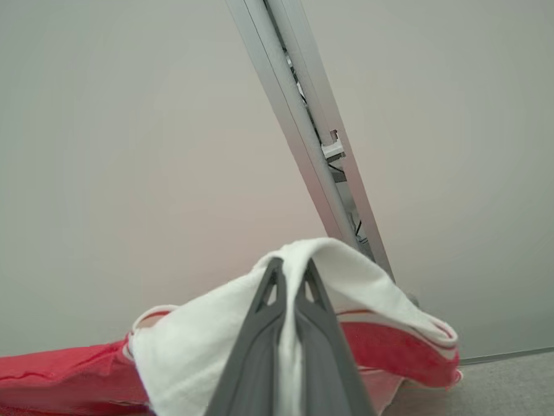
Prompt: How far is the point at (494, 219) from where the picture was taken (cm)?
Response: Depth: 36 centimeters.

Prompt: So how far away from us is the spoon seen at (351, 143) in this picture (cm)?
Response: I can't spot any spoon.

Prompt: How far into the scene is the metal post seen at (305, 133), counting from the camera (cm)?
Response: The metal post seen at (305, 133) sits about 38 centimeters away.

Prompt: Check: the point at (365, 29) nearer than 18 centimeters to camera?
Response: No.

